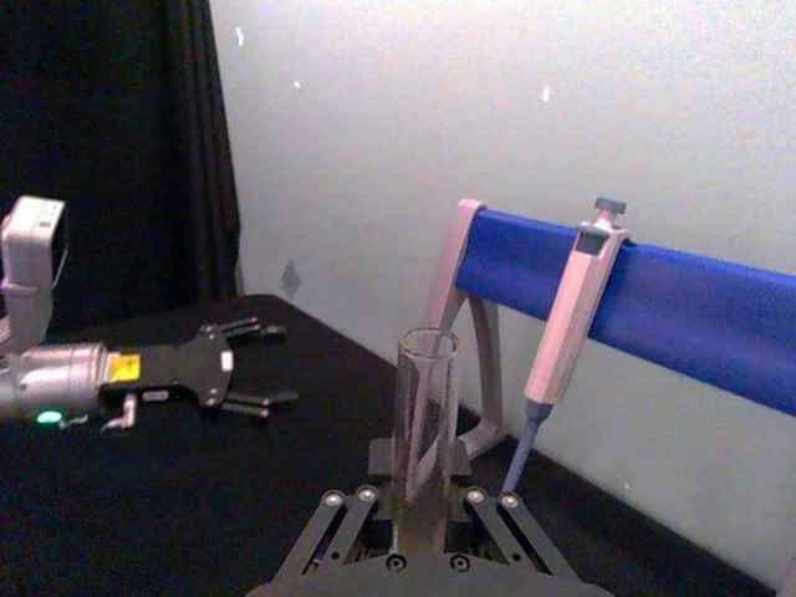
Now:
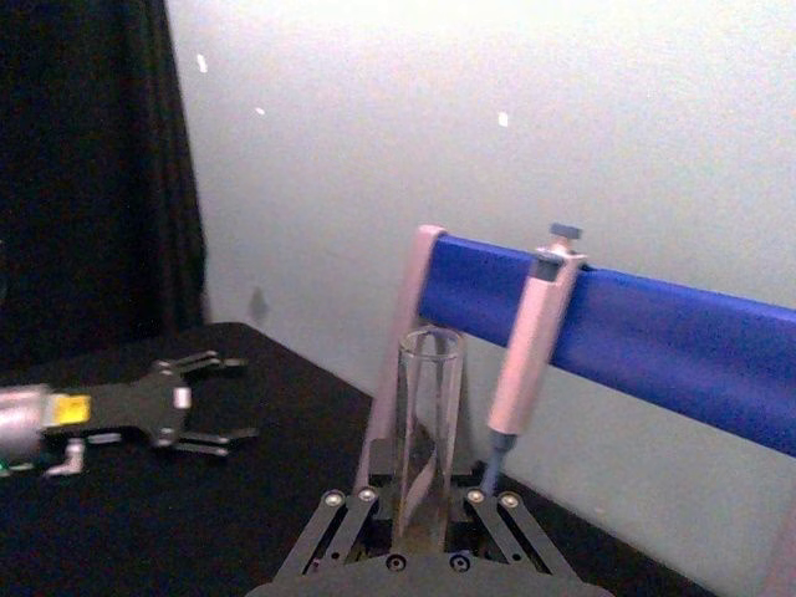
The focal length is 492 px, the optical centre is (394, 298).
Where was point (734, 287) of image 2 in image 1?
[779, 266]
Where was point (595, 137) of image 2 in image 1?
[640, 112]
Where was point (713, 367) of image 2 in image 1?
[755, 341]
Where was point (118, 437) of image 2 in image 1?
[167, 395]
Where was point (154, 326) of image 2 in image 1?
[190, 297]
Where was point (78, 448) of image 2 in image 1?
[133, 403]
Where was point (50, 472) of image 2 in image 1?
[107, 424]
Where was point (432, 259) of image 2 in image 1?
[470, 233]
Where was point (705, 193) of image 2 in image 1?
[754, 169]
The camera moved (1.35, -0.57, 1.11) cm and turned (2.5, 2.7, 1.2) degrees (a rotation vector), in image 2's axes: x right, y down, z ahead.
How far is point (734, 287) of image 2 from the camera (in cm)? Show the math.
Match in image 1: (779, 266)
Lens distortion: small
Without the rotation = (779, 266) rotated by (-2.5, -2.7, -1.2) degrees = (742, 281)
Parallax in x = 742 - 734 = 8 px, too small to triangulate
Depth by eye ≈ 34.7 cm
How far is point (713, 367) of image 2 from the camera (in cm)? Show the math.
Match in image 1: (755, 341)
Lens distortion: small
Without the rotation = (755, 341) rotated by (-2.5, -2.7, -1.2) degrees = (723, 354)
Parallax in y = 354 - 367 = -13 px
Pixels from centre = 354 - 298 = 56 px
Depth = (focal length · move down - pixels from centre · move ahead) / parallax = (492 · (-0.57) - 56 · 1.11) / (-13) = (-280.44 - 62.16) / (-13) = -342.6 / (-13) = 26.4 cm
